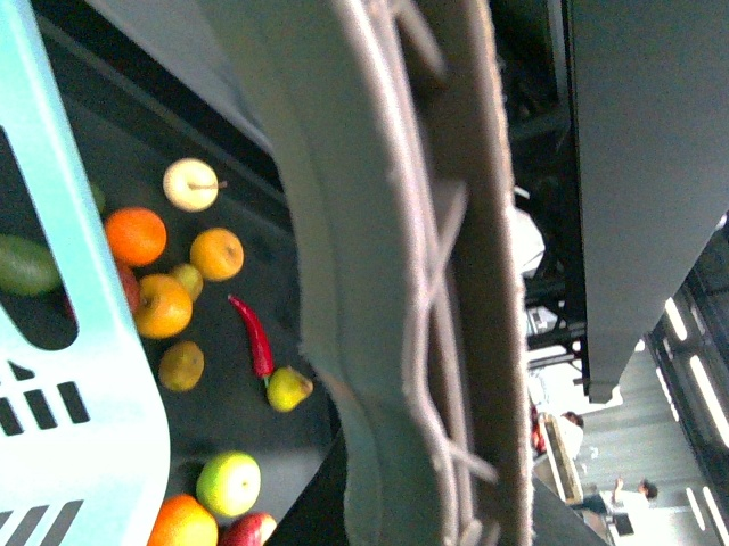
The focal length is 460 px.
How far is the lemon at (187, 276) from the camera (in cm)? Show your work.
Actual size ≈ 4.8 cm
Edges: (178, 265), (201, 293)
Size in pixels = √((201 - 178)² + (293 - 265)²) = 36 px
Depth = focal length × actual size / size in pixels = 460 × 4.8 / 36 = 61.3 cm
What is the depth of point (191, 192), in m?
0.616
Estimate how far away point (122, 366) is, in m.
0.201
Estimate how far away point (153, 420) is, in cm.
21.3
